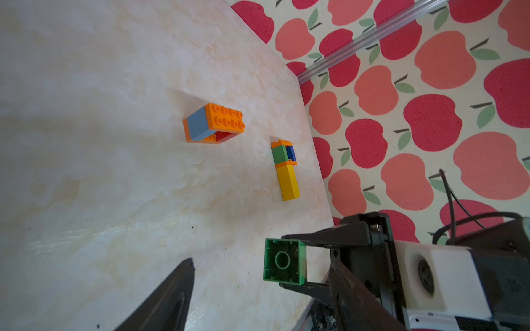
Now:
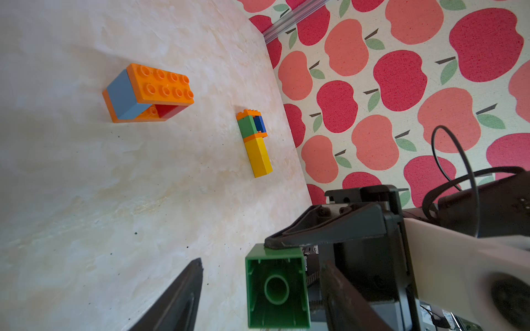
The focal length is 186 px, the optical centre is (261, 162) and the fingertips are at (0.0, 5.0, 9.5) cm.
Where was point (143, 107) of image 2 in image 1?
[210, 133]
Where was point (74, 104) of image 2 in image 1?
[167, 128]
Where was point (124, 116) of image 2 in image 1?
[196, 138]
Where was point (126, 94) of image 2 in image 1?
[200, 123]
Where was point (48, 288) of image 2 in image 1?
[139, 253]
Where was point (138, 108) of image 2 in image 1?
[207, 133]
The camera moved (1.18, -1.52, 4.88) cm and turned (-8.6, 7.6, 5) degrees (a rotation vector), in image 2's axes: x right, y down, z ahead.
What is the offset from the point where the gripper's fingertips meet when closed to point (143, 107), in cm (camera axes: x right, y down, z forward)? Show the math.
Same point in image 1: (210, 133)
Lens distortion: small
Without the rotation = (210, 133) rotated by (8.6, -7.6, -5) degrees = (176, 107)
Parallax in x = 176 - 143 = 33 px
Pixels from centre = 176 - 261 = -85 px
Depth = (focal length × move right - pixels from centre × move ahead) / parallax = (186 × 1.18 - (-85) × 4.88) / 33 = (219.48 - (-414.8)) / 33 = 634.28 / 33 = 19.2 cm
Right of the camera ≈ -12.2 cm
Down from the camera ≈ -5.3 cm
From the fingertips = (right, down, depth) - fingertips = (-12.2, -5.3, 19.2) - (0.0, 5.0, 9.5) = (-12.2, -10.3, 9.7) cm
Between the fingers? no
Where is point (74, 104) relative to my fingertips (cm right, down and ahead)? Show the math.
Same point in image 1: (167, 128)
Lens distortion: small
Without the rotation = (167, 128) rotated by (8.6, -7.6, -5) degrees = (125, 105)
Parallax in x = 125 - 74 = 51 px
Pixels from centre = 125 - 261 = -136 px
Depth = (focal length × move right - pixels from centre × move ahead) / parallax = (186 × 1.18 - (-136) × 4.88) / 51 = (219.48 - (-663.68)) / 51 = 883.16 / 51 = 17.3 cm
Right of the camera ≈ -17.4 cm
Down from the camera ≈ -5.0 cm
From the fingertips = (right, down, depth) - fingertips = (-17.4, -5.0, 17.3) - (0.0, 5.0, 9.5) = (-17.4, -10.0, 7.8) cm
Between the fingers? no
